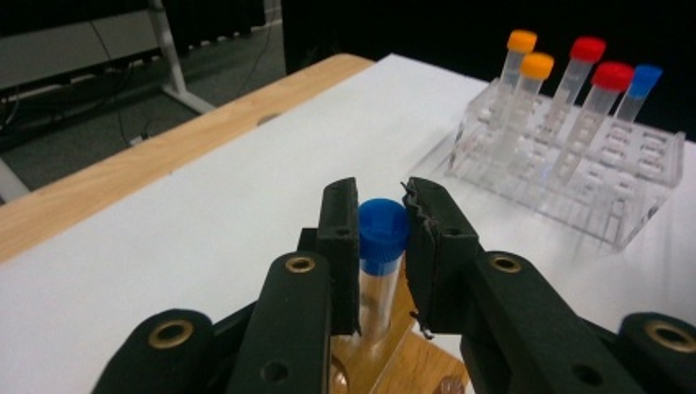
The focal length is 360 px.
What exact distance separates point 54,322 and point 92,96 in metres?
1.884

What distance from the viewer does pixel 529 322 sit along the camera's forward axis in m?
0.056

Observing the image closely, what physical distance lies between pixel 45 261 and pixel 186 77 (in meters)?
1.881

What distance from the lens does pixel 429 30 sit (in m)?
1.061

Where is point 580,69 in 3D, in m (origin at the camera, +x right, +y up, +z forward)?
(0.184, 0.102, 0.281)

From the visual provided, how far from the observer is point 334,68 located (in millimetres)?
571

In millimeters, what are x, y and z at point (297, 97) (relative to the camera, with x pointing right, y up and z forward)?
(-69, 138, 493)

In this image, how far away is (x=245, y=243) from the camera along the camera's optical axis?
0.890 feet

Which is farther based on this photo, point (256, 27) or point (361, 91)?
point (256, 27)

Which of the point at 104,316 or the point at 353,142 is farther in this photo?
the point at 353,142

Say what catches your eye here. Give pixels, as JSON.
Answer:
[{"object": "clear plastic rack", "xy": [575, 176]}]

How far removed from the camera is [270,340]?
52 mm

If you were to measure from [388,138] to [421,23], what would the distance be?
2.773 feet

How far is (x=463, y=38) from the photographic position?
98.6 centimetres

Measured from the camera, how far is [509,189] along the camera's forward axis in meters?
0.318

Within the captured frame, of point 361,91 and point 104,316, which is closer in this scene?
point 104,316

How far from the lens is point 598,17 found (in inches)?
28.77

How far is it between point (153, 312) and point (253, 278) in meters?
0.065
